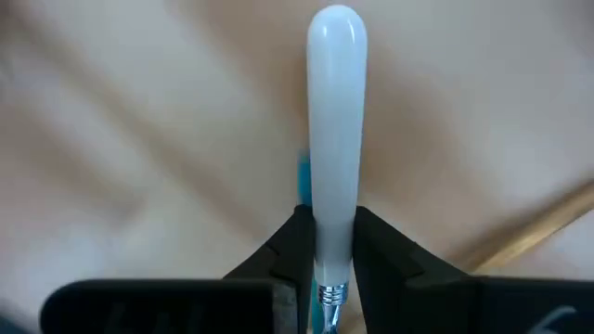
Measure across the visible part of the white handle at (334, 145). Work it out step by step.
Actual span: about 1.5 cm
Opposite edges: (310, 145), (360, 145)
Span in the image = 360 - 310 = 50 px
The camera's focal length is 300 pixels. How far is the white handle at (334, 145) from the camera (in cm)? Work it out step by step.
Depth = focal length * actual span / span in the image = 300 * 1.5 / 50 = 9.0 cm
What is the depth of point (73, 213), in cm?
11.5
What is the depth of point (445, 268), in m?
0.063
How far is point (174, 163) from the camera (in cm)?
11.0
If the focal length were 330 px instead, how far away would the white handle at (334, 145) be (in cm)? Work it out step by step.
Depth = focal length * actual span / span in the image = 330 * 1.5 / 50 = 9.9 cm
